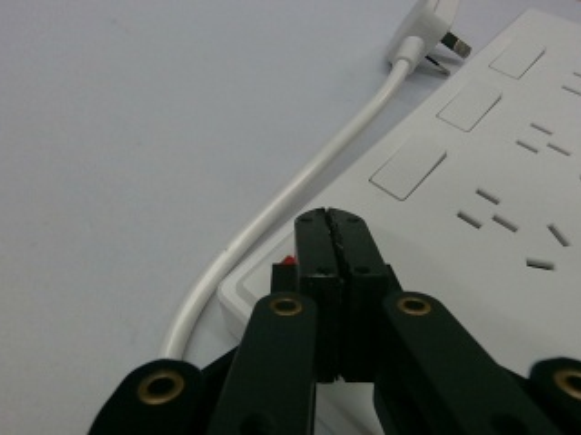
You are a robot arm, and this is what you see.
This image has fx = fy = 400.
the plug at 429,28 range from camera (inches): 7
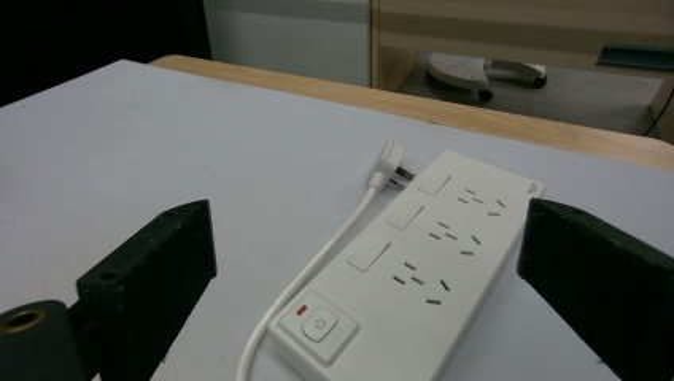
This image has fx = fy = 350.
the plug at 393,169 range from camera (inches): 11
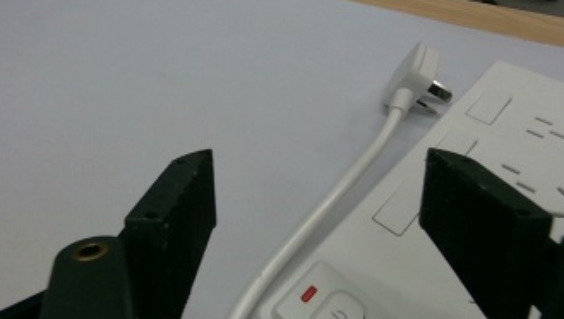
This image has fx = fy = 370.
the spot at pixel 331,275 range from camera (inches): 6
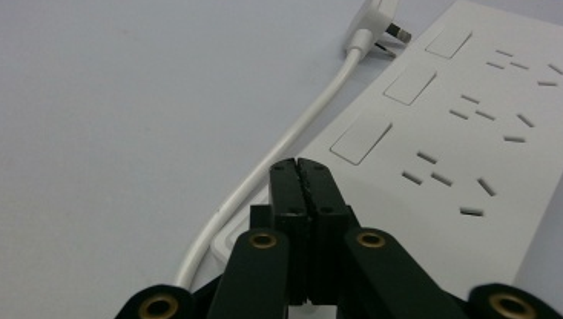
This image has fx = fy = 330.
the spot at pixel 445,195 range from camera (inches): 5
